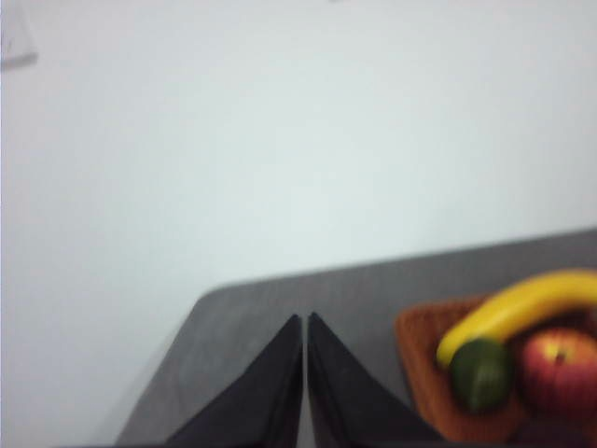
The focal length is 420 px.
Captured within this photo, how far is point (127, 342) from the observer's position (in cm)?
80.8

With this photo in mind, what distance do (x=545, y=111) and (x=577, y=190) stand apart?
154 mm

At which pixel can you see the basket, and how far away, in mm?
(419, 370), 396 mm

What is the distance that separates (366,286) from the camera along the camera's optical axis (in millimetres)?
698

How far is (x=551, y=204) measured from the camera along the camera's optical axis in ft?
2.40

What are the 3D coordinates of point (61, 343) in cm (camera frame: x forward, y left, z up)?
(80.6, 46.2, -22.5)

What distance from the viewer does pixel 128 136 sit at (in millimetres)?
681

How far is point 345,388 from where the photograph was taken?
0.08 m

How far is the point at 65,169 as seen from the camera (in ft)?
2.29

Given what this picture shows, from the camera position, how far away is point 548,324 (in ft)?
1.46

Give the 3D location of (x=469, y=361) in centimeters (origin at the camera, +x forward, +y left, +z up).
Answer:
(39.4, -15.2, -12.7)

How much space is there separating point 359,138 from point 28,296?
656mm

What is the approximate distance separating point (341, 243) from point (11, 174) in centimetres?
56.0

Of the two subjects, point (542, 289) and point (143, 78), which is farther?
point (143, 78)

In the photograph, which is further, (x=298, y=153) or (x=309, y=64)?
(x=298, y=153)

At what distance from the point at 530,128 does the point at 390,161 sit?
229 millimetres

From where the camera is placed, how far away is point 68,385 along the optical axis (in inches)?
32.90
